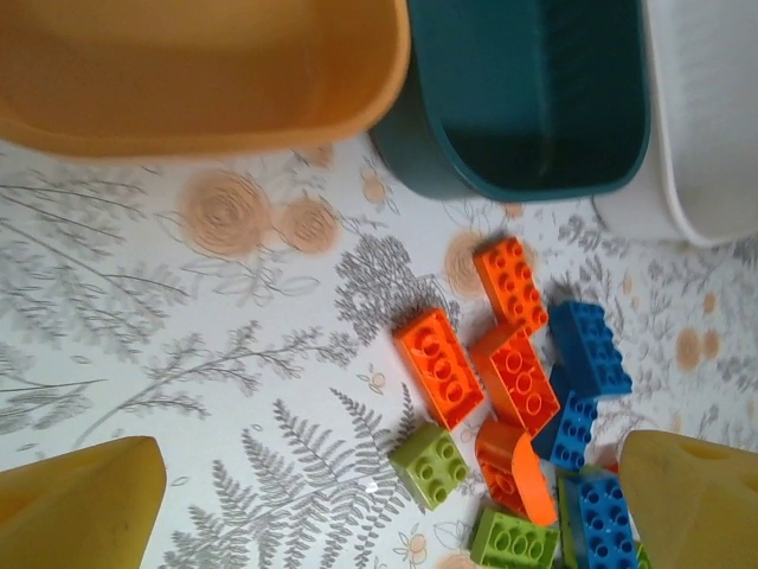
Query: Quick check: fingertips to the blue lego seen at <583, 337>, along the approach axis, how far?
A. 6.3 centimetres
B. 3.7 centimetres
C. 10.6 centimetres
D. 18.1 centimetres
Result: D.
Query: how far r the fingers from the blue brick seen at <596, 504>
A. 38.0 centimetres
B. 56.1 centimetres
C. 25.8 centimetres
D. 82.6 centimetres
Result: C.
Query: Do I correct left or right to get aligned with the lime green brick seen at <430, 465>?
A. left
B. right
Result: B.
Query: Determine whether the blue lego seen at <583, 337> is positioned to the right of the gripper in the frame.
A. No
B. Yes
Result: B.
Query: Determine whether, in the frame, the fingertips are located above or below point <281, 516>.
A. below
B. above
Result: B.
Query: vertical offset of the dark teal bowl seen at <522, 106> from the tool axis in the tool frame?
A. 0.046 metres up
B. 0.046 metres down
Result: A.
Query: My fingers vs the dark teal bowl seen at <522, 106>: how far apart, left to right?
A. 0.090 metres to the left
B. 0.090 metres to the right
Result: B.
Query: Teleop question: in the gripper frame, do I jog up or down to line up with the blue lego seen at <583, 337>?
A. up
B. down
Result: B.
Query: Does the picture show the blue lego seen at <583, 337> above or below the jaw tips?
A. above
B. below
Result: A.
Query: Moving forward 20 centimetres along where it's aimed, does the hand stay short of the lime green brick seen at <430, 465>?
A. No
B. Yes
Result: A.
